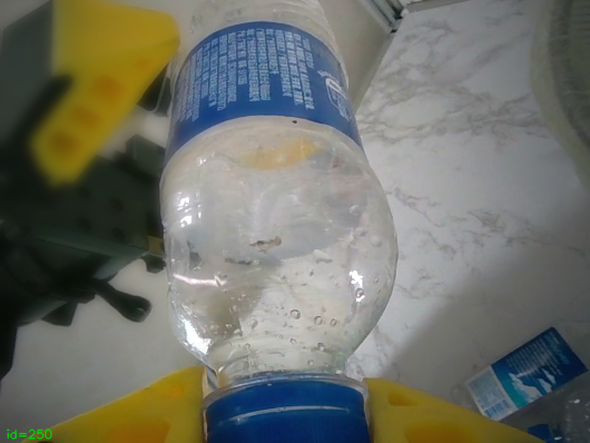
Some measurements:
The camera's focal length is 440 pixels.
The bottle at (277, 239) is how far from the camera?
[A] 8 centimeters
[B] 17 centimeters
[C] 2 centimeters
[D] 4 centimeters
[A]
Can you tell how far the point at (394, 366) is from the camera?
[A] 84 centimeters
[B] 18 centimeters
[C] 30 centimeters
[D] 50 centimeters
[D]
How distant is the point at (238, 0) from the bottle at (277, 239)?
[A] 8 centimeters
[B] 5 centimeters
[A]
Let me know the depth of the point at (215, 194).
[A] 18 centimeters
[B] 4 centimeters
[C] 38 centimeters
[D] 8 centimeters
[D]
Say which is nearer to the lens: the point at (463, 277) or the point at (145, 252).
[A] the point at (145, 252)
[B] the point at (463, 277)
[A]
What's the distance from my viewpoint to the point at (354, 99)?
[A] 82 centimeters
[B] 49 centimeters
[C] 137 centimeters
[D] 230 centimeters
[A]
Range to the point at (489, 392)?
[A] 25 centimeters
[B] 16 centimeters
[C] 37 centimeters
[C]
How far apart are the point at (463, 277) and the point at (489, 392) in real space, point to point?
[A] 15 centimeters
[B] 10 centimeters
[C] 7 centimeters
[A]
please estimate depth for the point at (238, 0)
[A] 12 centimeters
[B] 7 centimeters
[A]
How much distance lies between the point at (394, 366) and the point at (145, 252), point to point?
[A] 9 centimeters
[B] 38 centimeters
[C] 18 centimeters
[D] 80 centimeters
[B]
